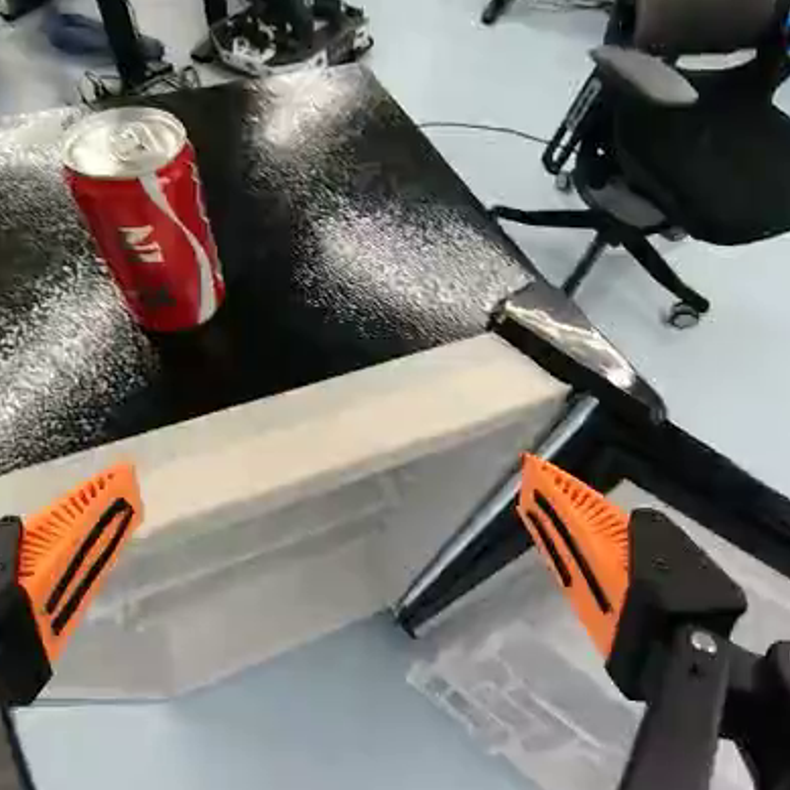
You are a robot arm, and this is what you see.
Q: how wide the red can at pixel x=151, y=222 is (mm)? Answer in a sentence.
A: The width across the red can at pixel x=151, y=222 works out to 56 millimetres.
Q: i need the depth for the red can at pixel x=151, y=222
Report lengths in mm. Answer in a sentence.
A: In camera coordinates, the red can at pixel x=151, y=222 has a depth of 232 millimetres.
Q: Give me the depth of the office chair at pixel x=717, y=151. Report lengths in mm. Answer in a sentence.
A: From where the picture was taken, the office chair at pixel x=717, y=151 is about 1038 millimetres away.
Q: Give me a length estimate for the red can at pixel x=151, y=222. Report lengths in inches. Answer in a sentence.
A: From one end to the other, the red can at pixel x=151, y=222 is roughly 4.5 inches.
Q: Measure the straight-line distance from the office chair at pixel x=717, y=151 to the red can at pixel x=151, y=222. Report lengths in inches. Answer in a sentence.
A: Measured point to point, the office chair at pixel x=717, y=151 and the red can at pixel x=151, y=222 are 50.9 inches apart.
